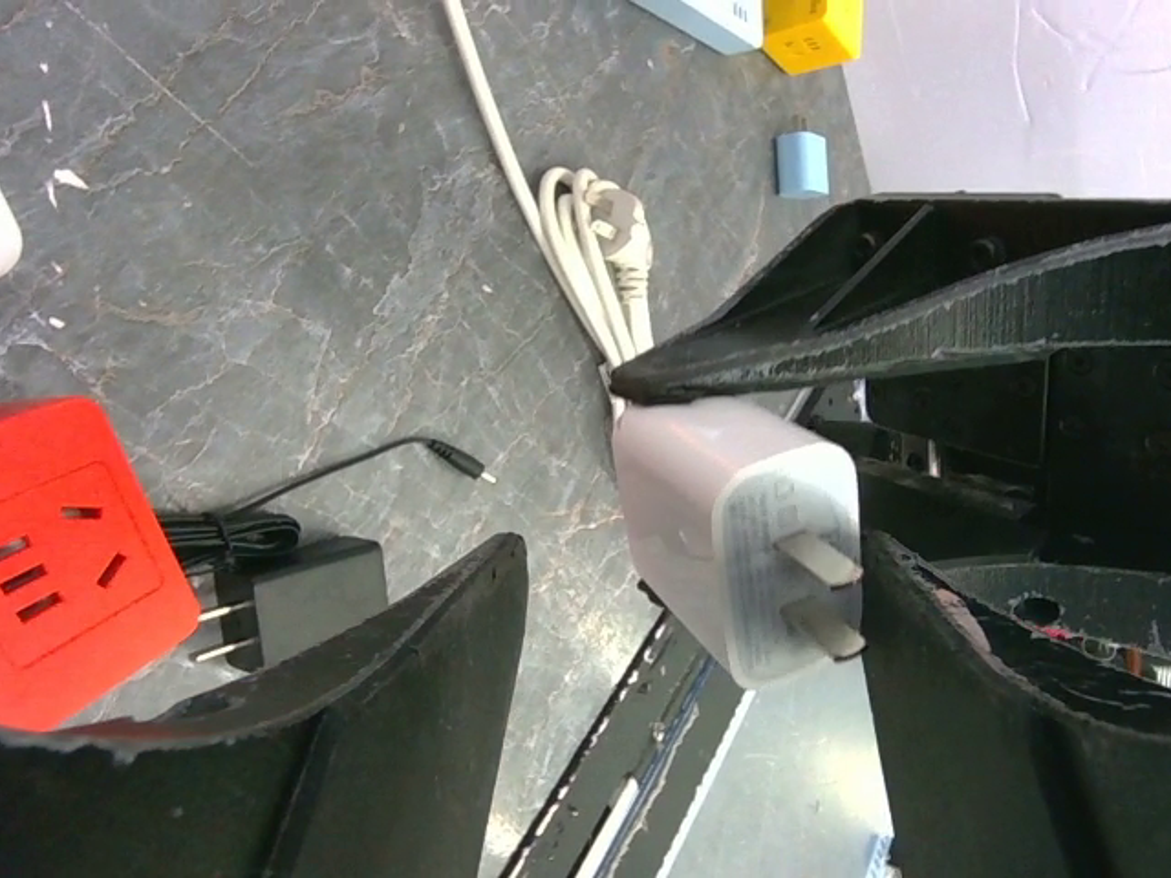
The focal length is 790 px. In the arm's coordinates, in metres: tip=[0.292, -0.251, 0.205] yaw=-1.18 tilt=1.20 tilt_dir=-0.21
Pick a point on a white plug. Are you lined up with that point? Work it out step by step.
White plug: pixel (734, 483)
Spot straight below the gripper: (208, 500)
Offset right in the image: about -0.021 m (as if seen from straight overhead; perspective puts the point's pixel right of the landing spot)
Offset up in the image: about 0.012 m
Image right, in the arm's axes = (cos(yaw), sin(yaw)) = (cos(-1.18), sin(-1.18)) = (0.381, -0.925)
Image up, in the arm's axes = (-sin(yaw), cos(yaw)) = (0.925, 0.381)
Move = offset right * image right + offset up * image up = -0.021 * (0.381, -0.925) + 0.012 * (0.925, 0.381) = (0.003, 0.024) m
New position = tip + move = (0.292, -0.251) + (0.003, 0.024) = (0.295, -0.227) m
Length of the move = sqrt(0.003^2 + 0.024^2) = 0.024 m
Lined up (within 0.02 m)? 0.024 >= 0.02, so no
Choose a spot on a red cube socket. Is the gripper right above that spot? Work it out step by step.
Red cube socket: pixel (52, 595)
Spot straight below the gripper: (208, 500)
Offset right in the image: about -0.067 m
Offset up in the image: about -0.011 m
Image right, in the arm's axes = (cos(yaw), sin(yaw)) = (cos(-1.18), sin(-1.18)) = (0.381, -0.925)
Image up, in the arm's axes = (-sin(yaw), cos(yaw)) = (0.925, 0.381)
Move = offset right * image right + offset up * image up = -0.067 * (0.381, -0.925) + (-0.011) * (0.925, 0.381) = (-0.036, 0.058) m
New position = tip + move = (0.292, -0.251) + (-0.036, 0.058) = (0.256, -0.193) m
Length of the move = sqrt((-0.036)^2 + 0.058^2) = 0.068 m
Lined up (within 0.02 m)? 0.068 >= 0.02, so no
